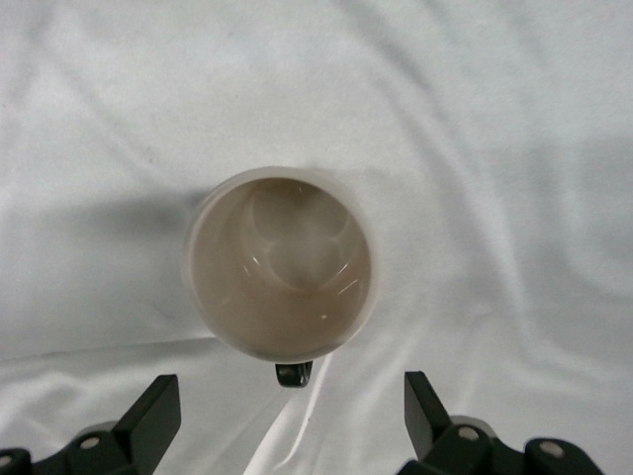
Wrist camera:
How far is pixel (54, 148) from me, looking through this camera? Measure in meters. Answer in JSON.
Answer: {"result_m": 0.258}
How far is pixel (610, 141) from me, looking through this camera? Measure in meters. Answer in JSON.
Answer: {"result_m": 0.227}
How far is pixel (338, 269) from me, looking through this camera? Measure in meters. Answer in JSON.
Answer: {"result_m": 0.249}
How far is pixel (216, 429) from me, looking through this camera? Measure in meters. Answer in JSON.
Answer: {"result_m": 0.292}
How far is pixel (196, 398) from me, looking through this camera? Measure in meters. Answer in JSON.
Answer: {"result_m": 0.288}
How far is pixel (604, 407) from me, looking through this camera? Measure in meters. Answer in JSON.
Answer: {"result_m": 0.262}
